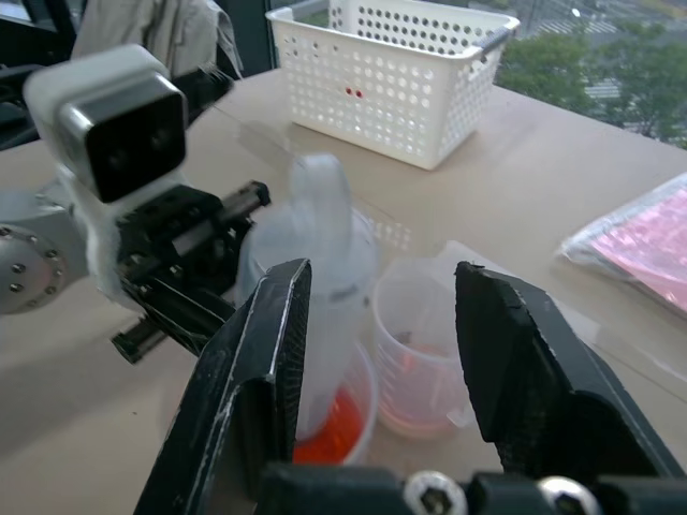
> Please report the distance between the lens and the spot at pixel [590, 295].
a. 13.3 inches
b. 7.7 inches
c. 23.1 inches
a. 13.3 inches
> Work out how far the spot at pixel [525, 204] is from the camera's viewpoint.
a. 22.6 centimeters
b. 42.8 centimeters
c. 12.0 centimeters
b. 42.8 centimeters
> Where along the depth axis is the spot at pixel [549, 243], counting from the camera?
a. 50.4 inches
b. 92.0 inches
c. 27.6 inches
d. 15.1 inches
d. 15.1 inches
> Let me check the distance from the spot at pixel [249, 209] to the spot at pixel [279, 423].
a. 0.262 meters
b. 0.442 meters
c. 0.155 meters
c. 0.155 meters
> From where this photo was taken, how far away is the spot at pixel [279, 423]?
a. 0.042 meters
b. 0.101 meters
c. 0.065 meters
c. 0.065 meters
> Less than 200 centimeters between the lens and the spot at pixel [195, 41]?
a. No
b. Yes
b. Yes
